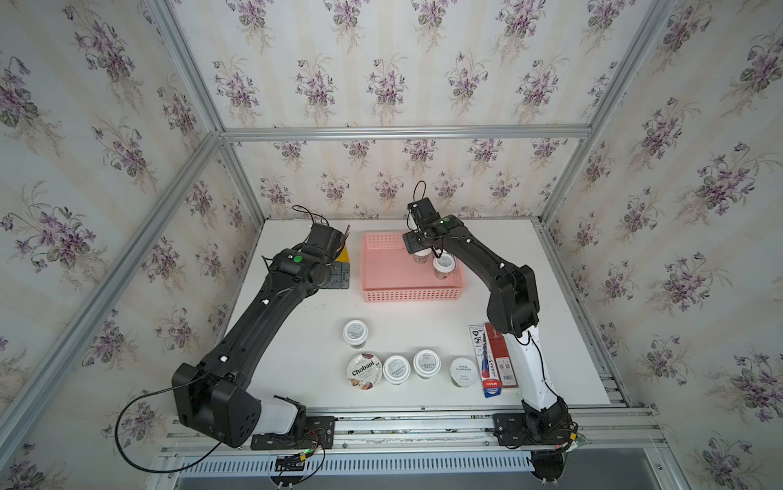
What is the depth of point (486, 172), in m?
1.121
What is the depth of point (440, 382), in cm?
82.3
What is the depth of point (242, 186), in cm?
109.6
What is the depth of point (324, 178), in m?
1.120
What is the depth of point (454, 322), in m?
0.948
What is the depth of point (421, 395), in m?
0.826
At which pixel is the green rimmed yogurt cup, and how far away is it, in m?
(463, 371), 0.788 m
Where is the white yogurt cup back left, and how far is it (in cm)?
(355, 333), 84.8 cm
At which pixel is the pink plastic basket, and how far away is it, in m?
(386, 276), 1.046 m
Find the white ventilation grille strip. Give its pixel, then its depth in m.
(462, 465), 0.709 m
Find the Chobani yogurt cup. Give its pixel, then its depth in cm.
(364, 370), 79.9 cm
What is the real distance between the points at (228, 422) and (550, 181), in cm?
121.5
